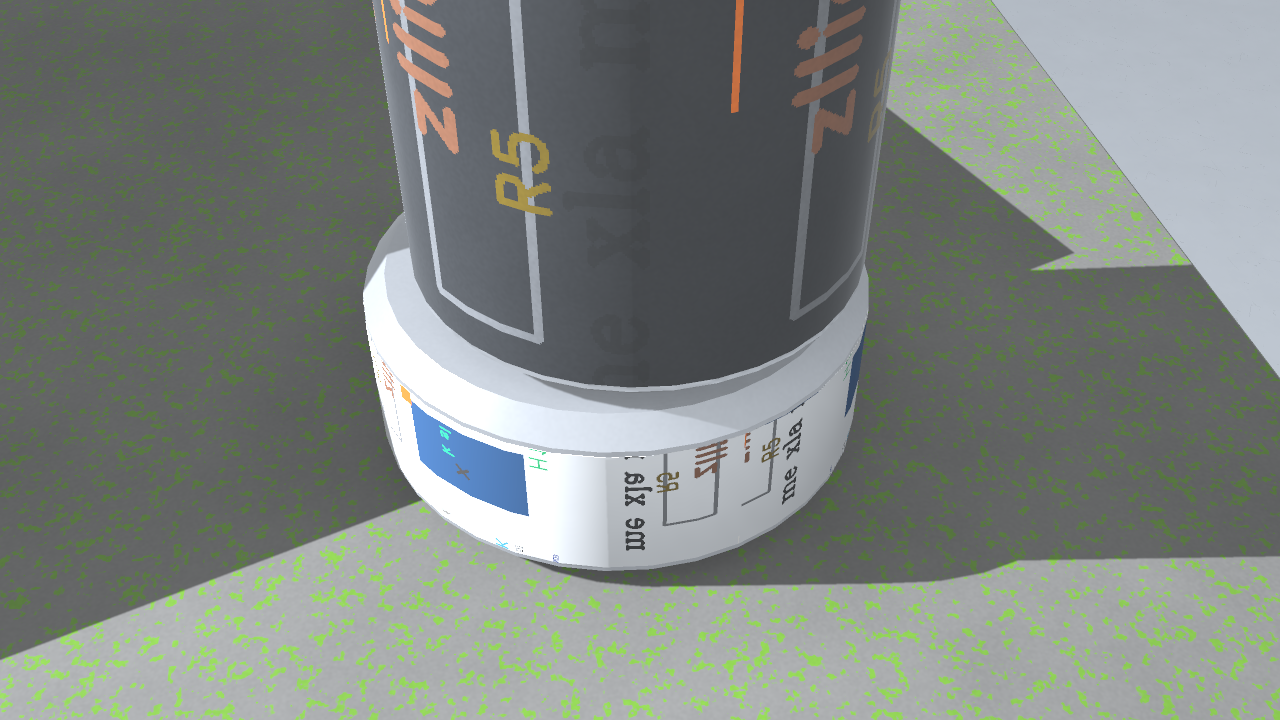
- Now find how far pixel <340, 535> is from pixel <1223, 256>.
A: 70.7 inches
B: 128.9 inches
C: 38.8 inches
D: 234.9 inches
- A
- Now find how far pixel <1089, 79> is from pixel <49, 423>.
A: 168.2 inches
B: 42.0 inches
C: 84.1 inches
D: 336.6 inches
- C
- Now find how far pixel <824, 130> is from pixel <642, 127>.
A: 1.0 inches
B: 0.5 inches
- A
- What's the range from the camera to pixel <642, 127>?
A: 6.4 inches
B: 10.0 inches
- A
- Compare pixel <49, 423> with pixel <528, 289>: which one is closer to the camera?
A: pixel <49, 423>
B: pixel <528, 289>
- B
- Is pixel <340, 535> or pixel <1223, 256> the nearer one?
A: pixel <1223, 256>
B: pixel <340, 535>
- B
